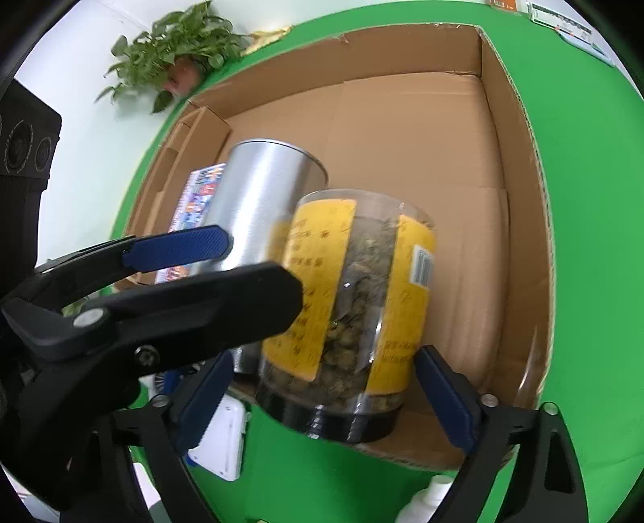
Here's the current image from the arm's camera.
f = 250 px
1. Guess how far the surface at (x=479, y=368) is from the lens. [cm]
about 14.1 centimetres
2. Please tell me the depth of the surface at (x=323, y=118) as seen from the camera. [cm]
about 25.1 centimetres
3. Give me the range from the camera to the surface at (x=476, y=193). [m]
about 0.166 metres
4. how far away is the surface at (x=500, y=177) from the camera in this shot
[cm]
about 16.0 centimetres
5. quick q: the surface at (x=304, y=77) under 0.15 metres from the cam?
no
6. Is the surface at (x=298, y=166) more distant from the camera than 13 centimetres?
yes
